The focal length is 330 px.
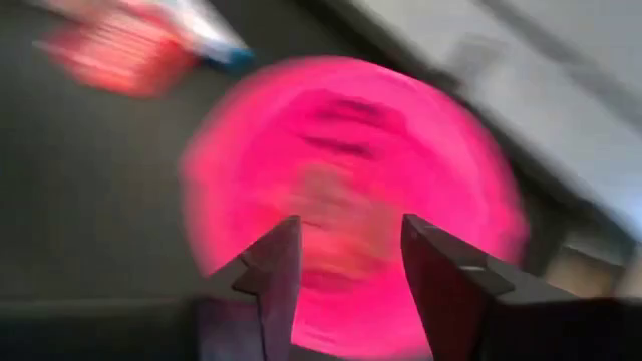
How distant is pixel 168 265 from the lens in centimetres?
24.2

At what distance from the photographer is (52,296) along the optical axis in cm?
22.6

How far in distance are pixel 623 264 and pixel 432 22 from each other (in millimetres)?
285

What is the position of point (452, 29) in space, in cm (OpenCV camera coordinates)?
(14.2, -15.8, 34.4)

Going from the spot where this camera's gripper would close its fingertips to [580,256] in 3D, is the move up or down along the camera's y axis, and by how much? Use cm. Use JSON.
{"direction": "down", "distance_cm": 4.9}

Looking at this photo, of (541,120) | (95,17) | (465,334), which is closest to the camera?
(465,334)

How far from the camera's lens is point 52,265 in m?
0.231

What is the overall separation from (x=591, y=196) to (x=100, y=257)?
1.412 feet

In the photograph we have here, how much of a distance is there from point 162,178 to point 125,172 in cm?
2.8

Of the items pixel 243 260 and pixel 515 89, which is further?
pixel 515 89

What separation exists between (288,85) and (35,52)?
0.805ft

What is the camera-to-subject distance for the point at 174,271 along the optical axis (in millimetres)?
242

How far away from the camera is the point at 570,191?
0.300 metres

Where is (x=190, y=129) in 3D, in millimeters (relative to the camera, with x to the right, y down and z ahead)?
(-108, -41, 273)

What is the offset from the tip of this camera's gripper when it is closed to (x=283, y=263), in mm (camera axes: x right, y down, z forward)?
(-19, 1, -34)

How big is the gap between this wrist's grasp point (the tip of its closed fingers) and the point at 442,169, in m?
0.100

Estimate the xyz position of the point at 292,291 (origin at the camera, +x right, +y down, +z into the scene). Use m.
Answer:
(-0.007, 0.030, 0.086)

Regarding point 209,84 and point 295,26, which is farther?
point 295,26

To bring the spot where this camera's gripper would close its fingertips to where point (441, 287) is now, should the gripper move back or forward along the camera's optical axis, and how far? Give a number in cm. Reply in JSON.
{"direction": "back", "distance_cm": 3.1}

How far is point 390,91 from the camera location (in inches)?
7.45

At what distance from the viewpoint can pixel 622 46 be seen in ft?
1.229

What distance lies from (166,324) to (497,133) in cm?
32.6

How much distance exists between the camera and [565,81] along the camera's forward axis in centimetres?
35.0

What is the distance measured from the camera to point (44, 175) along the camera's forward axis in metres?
0.246

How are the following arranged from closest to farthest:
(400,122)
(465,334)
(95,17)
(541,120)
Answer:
(465,334) < (400,122) < (95,17) < (541,120)

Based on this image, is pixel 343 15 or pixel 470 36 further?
pixel 470 36

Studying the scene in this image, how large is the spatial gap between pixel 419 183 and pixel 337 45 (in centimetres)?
18.3
